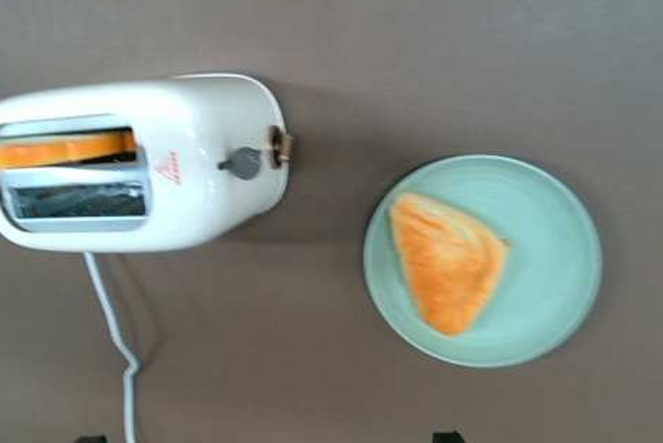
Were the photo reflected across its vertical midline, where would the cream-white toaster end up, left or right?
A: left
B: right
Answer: B
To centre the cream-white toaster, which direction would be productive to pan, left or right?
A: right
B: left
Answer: B
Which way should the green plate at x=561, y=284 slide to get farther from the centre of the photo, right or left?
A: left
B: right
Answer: B
